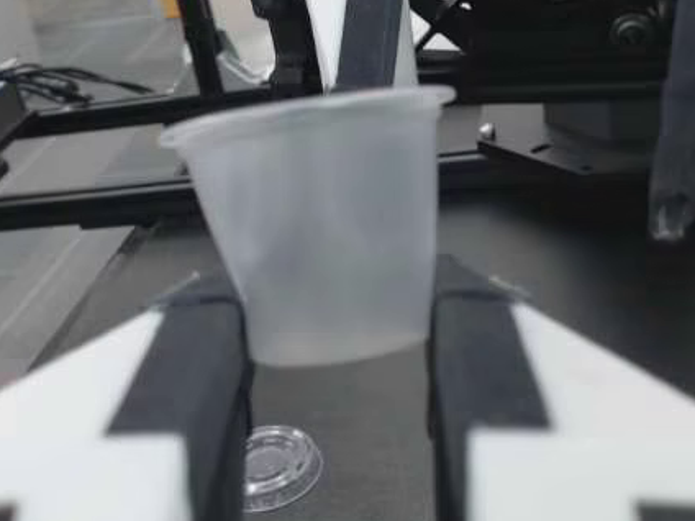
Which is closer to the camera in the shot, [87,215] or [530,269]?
[530,269]

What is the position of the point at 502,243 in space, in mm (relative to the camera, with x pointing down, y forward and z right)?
(-9, 550, 81)

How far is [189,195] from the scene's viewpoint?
0.663 metres

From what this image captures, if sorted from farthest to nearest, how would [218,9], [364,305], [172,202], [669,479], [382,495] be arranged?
[218,9] → [172,202] → [382,495] → [364,305] → [669,479]

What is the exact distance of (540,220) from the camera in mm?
565

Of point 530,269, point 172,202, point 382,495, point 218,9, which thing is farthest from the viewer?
point 218,9

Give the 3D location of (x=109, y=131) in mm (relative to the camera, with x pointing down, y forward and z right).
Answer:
(-111, 898, -205)

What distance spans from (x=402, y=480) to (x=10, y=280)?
2.157 meters

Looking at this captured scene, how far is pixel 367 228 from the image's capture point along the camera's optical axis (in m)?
0.108

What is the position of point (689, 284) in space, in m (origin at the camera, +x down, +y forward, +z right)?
(0.011, 0.483, 0.157)

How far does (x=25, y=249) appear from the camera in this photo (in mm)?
2539

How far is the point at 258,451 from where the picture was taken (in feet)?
1.398

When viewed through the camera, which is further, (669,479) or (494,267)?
(494,267)

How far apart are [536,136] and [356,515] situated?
0.875ft

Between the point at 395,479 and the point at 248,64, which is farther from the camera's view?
the point at 248,64

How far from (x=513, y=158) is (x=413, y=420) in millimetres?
195

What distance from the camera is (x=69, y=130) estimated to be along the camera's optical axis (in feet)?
2.831

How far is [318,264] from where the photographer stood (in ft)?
0.356

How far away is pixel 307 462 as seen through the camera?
1.365 feet

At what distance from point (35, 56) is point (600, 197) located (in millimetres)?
3659

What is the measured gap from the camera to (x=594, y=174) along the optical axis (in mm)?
524

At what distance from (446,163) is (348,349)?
1.609 ft

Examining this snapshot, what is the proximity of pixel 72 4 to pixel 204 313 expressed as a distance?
4923mm
